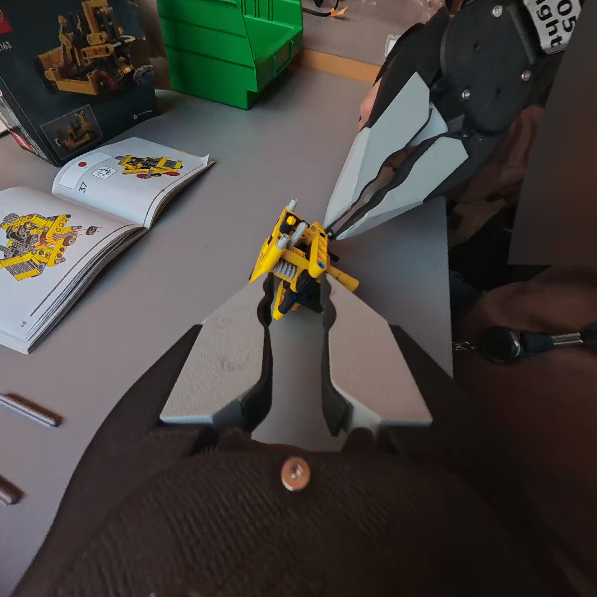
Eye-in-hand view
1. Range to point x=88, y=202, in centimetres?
22.4 cm
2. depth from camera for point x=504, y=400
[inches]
7.6 in
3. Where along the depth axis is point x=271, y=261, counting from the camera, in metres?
0.141 m
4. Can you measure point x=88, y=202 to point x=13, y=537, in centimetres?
23.1 cm
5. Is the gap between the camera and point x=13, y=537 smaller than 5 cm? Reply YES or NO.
NO
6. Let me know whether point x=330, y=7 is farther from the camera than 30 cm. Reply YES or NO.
YES
